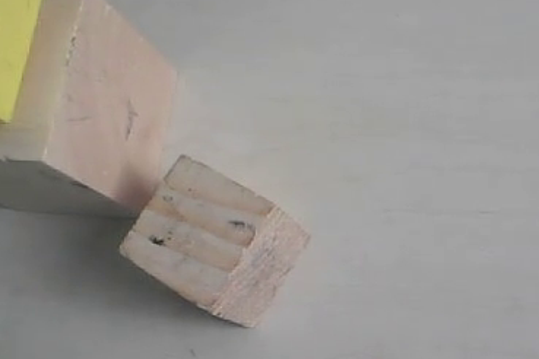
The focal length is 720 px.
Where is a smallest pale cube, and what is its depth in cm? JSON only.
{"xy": [213, 240], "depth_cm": 28.5}
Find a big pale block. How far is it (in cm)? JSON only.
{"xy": [78, 151], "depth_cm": 29.9}
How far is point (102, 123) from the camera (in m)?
0.314
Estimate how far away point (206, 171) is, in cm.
29.5
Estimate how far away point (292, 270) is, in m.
0.327
